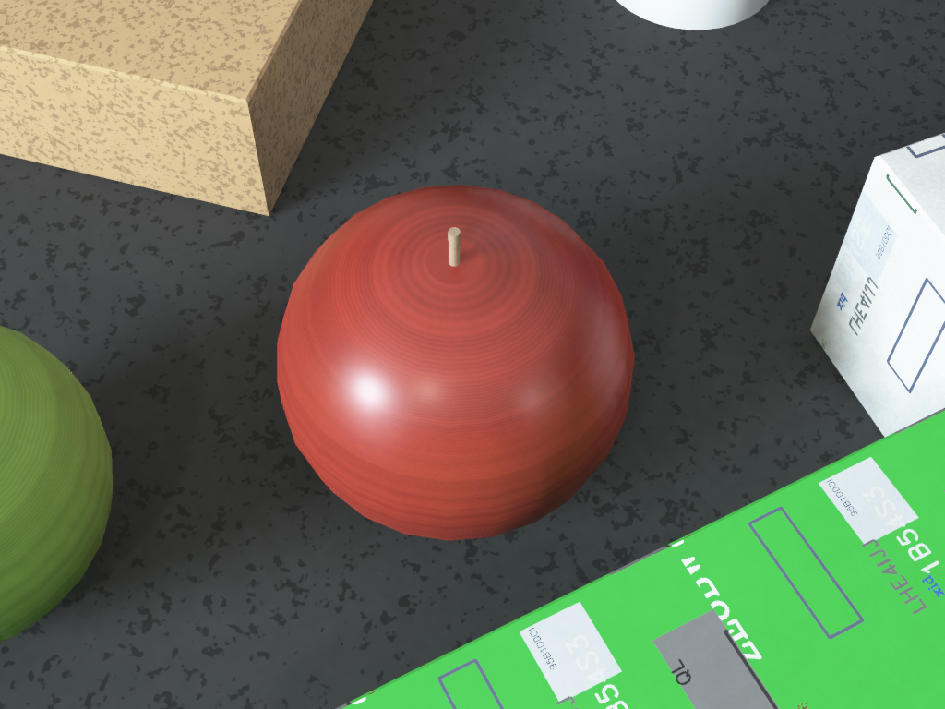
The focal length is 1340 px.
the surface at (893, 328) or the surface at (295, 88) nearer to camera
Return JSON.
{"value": "surface at (893, 328)"}
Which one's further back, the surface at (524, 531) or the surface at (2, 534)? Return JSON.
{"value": "surface at (524, 531)"}
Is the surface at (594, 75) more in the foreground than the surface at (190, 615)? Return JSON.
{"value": false}
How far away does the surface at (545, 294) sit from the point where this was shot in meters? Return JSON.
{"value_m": 0.288}
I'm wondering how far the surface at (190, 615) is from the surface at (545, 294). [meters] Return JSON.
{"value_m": 0.119}
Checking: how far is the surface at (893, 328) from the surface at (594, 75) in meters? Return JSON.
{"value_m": 0.143}
